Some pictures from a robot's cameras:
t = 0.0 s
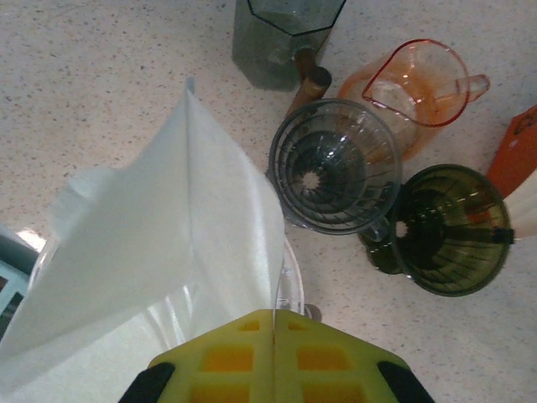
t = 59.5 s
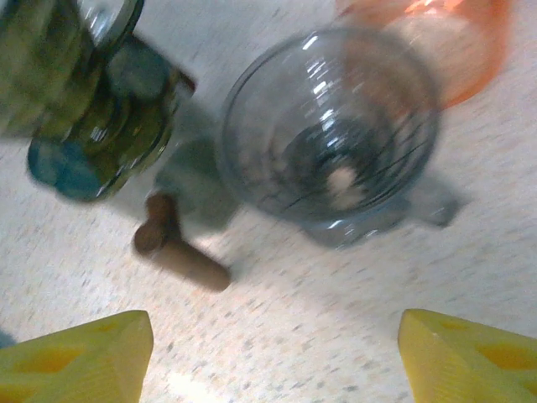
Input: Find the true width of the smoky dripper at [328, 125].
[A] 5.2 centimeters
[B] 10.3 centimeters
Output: B
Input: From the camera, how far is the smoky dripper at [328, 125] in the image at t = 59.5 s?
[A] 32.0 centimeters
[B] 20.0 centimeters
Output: B
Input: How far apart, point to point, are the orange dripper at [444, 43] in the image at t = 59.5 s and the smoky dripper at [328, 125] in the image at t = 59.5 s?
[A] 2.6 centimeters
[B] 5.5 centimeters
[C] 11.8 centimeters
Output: C
